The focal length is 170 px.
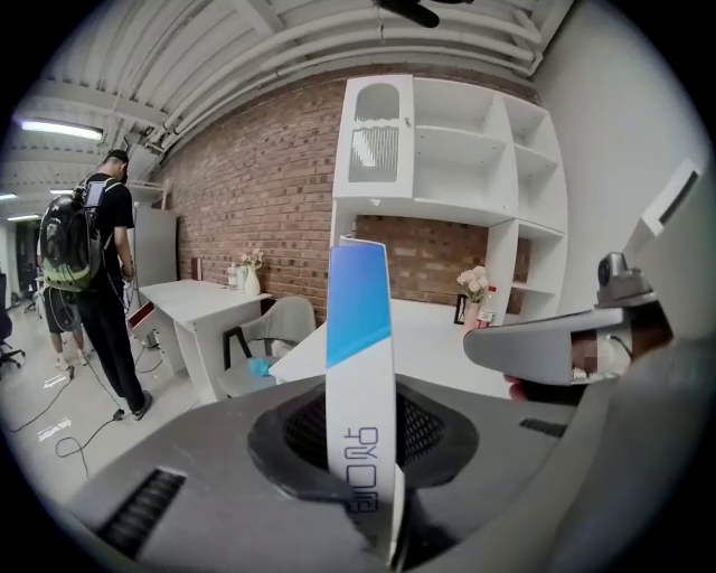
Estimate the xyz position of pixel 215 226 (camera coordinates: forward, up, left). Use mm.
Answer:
(1237, 552, 1317)

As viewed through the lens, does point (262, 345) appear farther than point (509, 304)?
Yes

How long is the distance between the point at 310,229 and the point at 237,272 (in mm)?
634

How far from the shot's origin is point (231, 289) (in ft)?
3.726

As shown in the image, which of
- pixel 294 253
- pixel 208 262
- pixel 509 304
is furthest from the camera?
pixel 208 262

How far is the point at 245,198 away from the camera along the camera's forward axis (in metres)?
1.102

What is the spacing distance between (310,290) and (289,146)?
104.7cm

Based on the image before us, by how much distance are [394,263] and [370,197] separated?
1.399 ft

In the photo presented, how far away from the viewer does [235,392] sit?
606 mm

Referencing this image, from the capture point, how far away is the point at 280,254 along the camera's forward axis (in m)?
1.101

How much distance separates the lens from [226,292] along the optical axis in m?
1.076

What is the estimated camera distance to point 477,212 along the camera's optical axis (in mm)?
543

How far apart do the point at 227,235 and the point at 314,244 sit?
884mm

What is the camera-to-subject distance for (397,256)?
3.024 ft

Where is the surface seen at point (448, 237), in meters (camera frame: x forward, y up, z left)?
(0.836, 0.264, -0.486)

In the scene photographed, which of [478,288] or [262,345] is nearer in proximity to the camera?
[478,288]

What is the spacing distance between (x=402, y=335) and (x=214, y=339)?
0.950 metres

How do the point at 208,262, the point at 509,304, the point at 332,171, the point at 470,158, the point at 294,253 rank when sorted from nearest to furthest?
the point at 470,158 < the point at 509,304 < the point at 332,171 < the point at 294,253 < the point at 208,262

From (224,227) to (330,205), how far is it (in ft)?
3.386

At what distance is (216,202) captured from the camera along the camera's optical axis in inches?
46.82

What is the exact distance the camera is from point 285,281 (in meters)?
1.122

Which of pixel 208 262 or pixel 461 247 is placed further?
pixel 208 262

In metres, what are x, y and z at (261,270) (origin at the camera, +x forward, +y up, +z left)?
(1.164, 0.121, 0.728)
